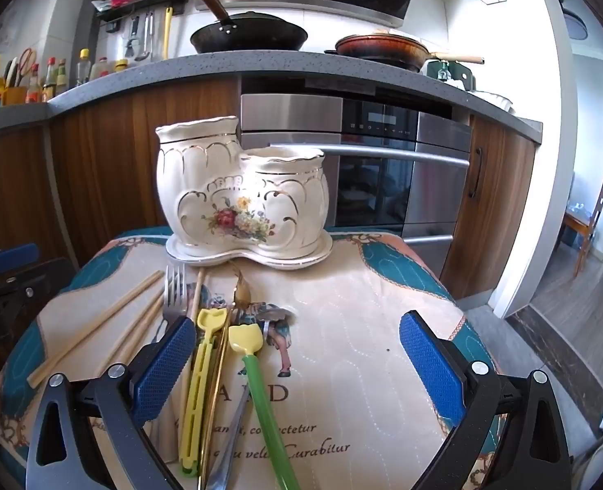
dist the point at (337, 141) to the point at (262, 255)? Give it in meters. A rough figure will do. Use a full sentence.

distance from the point at (337, 141) to the point at (262, 255) is roughly 0.34 meters

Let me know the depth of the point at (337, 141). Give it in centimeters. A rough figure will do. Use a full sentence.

The camera sees the point at (337, 141) at a depth of 48 centimeters.

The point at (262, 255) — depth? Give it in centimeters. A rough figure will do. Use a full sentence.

The point at (262, 255) appears at a camera distance of 24 centimeters.

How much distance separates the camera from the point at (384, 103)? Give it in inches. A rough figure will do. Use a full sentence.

The camera sees the point at (384, 103) at a depth of 22 inches.

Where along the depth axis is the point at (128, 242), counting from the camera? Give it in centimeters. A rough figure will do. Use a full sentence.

The camera sees the point at (128, 242) at a depth of 29 centimeters.

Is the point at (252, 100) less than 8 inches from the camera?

No

